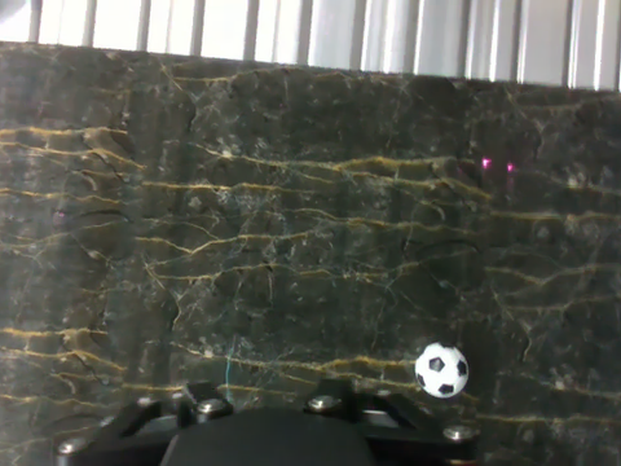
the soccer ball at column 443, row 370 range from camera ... 398 mm
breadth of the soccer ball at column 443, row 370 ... 34 mm
